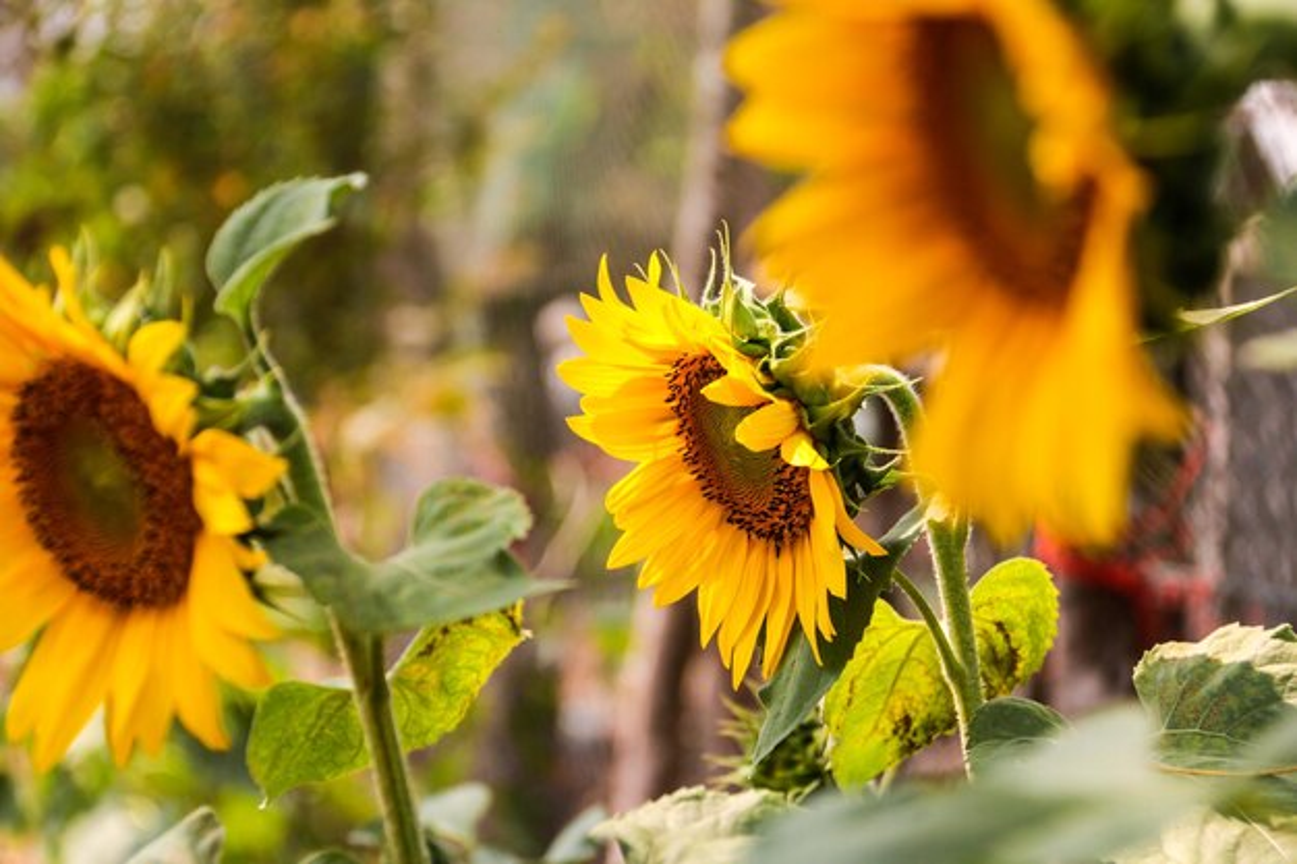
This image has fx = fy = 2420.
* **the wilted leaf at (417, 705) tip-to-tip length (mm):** 116
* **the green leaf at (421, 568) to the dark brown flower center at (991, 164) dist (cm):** 24.2
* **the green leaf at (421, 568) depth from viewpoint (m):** 0.801
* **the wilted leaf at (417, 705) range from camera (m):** 0.941
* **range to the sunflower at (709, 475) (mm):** 890
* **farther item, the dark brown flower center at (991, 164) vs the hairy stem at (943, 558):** hairy stem
